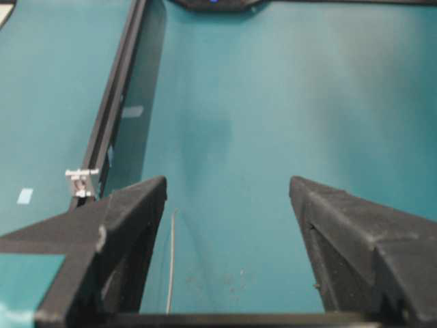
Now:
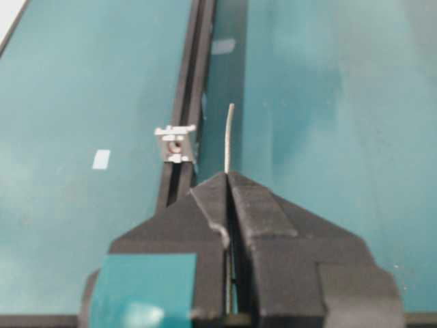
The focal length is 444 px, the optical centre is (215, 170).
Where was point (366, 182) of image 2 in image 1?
[228, 216]
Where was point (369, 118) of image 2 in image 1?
[237, 170]
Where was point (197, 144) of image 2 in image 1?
[100, 183]
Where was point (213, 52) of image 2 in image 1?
[123, 116]
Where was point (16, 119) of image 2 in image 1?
out of view
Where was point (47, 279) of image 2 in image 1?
out of view
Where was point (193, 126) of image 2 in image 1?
[98, 170]
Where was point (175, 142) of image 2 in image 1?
[82, 181]
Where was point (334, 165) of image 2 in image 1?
[206, 203]
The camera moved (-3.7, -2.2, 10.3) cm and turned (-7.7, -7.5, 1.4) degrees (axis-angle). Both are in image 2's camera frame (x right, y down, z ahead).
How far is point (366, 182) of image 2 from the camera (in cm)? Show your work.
Same point in image 1: (228, 216)
Lens distortion: small
With the camera's turn undone = (228, 216) rotated by (7.7, 7.5, -1.4) degrees = (287, 155)
Disparity in x = 287 - 366 = -79 px
Pixels from centre = 287 - 215 = 72 px
Depth = (focal length * move right - pixels from centre * move ahead) / disparity = (444 * (-3.7) - 72 * 10.3) / (-79) = (-1642.8 - 741.6) / (-79) = -2384.4 / (-79) = 30.2 cm
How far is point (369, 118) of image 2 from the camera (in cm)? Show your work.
Same point in image 1: (237, 170)
Lens distortion: small
With the camera's turn undone = (237, 170) rotated by (7.7, 7.5, -1.4) degrees = (296, 108)
Disparity in x = 296 - 369 = -73 px
Pixels from centre = 296 - 215 = 81 px
Depth = (focal length * move right - pixels from centre * move ahead) / disparity = (444 * (-3.7) - 81 * 10.3) / (-73) = (-1642.8 - 834.3) / (-73) = -2477.1 / (-73) = 33.9 cm
